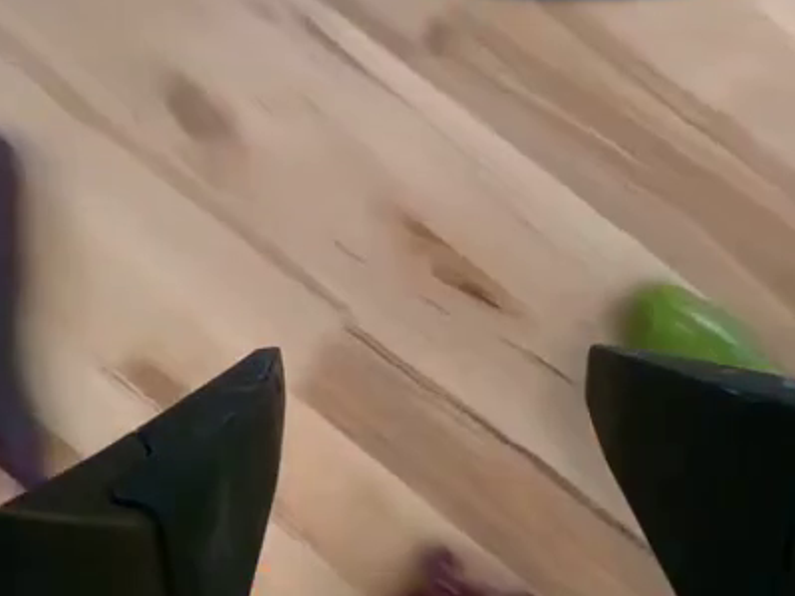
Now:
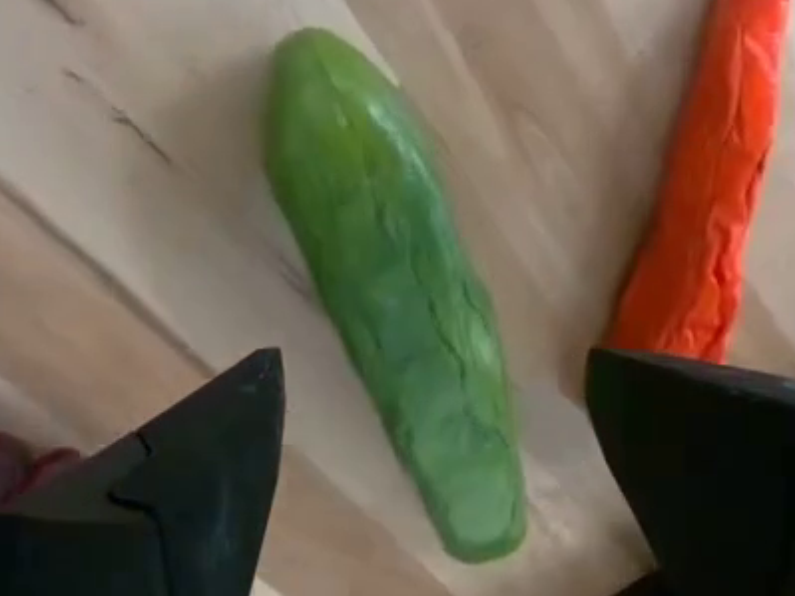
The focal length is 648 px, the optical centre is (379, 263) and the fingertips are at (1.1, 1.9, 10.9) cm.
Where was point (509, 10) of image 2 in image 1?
[771, 234]
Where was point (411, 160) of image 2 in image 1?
[733, 344]
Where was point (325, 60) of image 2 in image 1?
[661, 296]
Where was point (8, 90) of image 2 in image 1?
[470, 356]
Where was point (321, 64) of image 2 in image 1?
[659, 299]
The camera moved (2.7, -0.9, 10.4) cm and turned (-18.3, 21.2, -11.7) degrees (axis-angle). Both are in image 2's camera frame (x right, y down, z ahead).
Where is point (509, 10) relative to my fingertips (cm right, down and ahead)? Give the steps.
Same point in image 1: (771, 234)
Lens distortion: small
With the camera's turn undone = (771, 234) rotated by (18.3, -21.2, 11.7) degrees = (521, 87)
Shift in y = 87 - 10 = 77 px
Pixels from centre = 87 - 263 = -176 px
Depth = (focal length * move down - pixels from centre * move ahead) / shift = (648 * (-0.9) - (-176) * 10.4) / 77 = (-583.2 - (-1830.4)) / 77 = 1247.2 / 77 = 16.2 cm
Right of the camera = (x - centre x) * depth / focal length = (509 - 379) * 16.2 / 648 = 3.2 cm
Down from the camera = (y - centre y) * depth / focal length = (10 - 263) * 16.2 / 648 = -6.3 cm
Offset = (right, down, depth) - fingertips = (3.2, -6.3, 16.2) - (1.1, 1.9, 10.9) = (2.1, -8.2, 5.3) cm
Between the fingers? no
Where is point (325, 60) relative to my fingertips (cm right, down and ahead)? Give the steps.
Same point in image 1: (661, 296)
Lens distortion: small
With the camera's turn undone = (661, 296) rotated by (18.3, -21.2, 11.7) degrees = (418, 120)
Shift in x = 418 - 325 = 93 px
Pixels from centre = 418 - 379 = 39 px
Depth = (focal length * move right - pixels from centre * move ahead) / shift = (648 * 2.7 - 39 * 10.4) / 93 = (1749.6 - 405.6) / 93 = 1344 / 93 = 14.5 cm
Right of the camera = (x - centre x) * depth / focal length = (325 - 379) * 14.5 / 648 = -1.2 cm
Down from the camera = (y - centre y) * depth / focal length = (60 - 263) * 14.5 / 648 = -4.5 cm
Offset = (right, down, depth) - fingertips = (-1.2, -4.5, 14.5) - (1.1, 1.9, 10.9) = (-2.3, -6.4, 3.6) cm
Between the fingers? no
